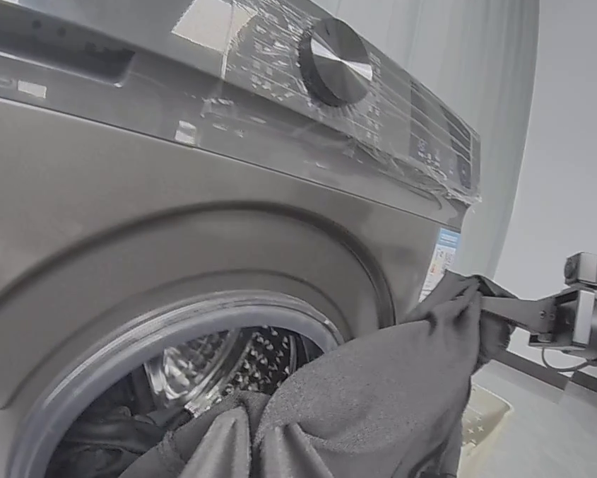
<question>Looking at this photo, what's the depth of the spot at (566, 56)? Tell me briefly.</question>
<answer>Looks like 206.8 centimetres.</answer>
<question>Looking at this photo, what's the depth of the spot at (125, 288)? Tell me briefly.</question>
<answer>Looks like 19.7 centimetres.</answer>
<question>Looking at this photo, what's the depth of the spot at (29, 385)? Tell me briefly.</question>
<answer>Looks like 17.0 centimetres.</answer>
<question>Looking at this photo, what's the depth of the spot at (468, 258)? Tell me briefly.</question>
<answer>Looks like 195.4 centimetres.</answer>
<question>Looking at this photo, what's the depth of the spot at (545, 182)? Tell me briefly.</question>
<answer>Looks like 216.9 centimetres.</answer>
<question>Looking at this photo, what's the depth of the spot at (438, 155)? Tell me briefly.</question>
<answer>Looks like 35.7 centimetres.</answer>
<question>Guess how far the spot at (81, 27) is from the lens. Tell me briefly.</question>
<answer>Looks like 12.8 centimetres.</answer>
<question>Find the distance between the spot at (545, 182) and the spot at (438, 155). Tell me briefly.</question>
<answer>Roughly 235.7 centimetres.</answer>
